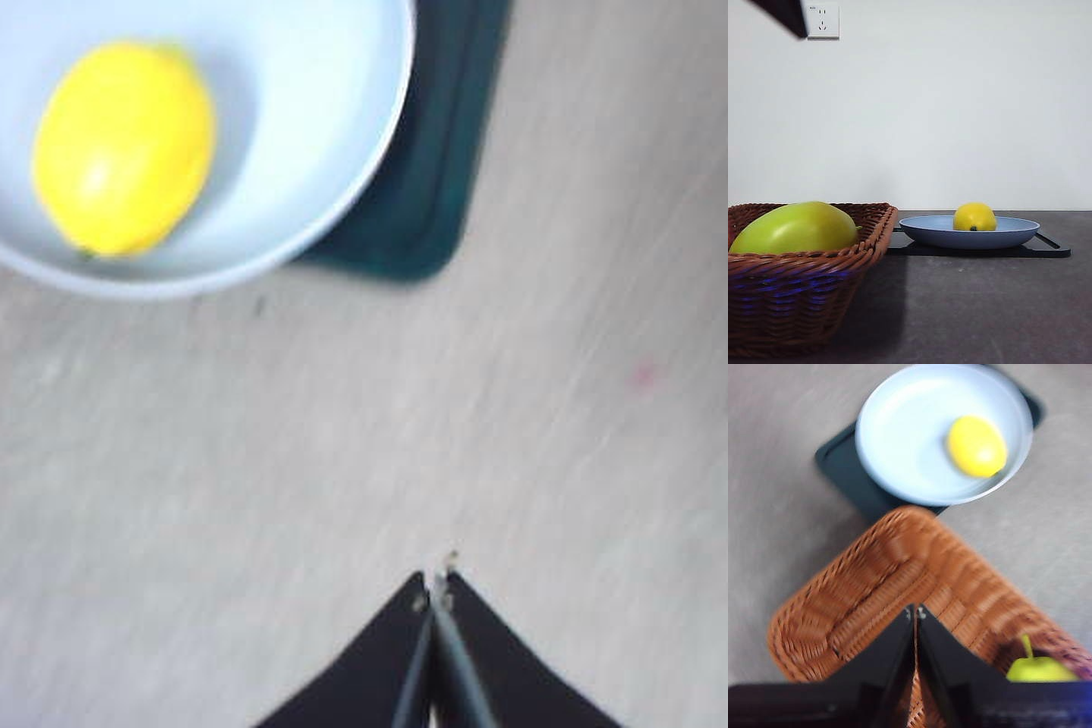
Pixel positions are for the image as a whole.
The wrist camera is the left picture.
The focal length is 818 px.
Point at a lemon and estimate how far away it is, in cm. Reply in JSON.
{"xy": [122, 148], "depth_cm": 27.7}
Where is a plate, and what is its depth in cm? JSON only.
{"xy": [303, 109], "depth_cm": 32.6}
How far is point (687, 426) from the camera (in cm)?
33.0
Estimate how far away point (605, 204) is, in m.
0.335
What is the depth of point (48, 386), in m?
0.331
